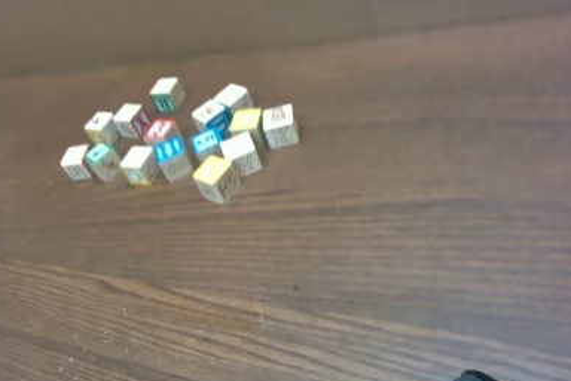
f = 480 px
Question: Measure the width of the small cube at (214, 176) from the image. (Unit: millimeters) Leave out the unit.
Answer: 42

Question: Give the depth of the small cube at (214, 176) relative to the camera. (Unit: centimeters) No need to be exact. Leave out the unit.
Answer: 46

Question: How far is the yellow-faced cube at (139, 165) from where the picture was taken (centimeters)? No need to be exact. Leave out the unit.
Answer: 52

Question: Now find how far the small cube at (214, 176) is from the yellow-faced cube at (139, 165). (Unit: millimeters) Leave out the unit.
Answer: 101

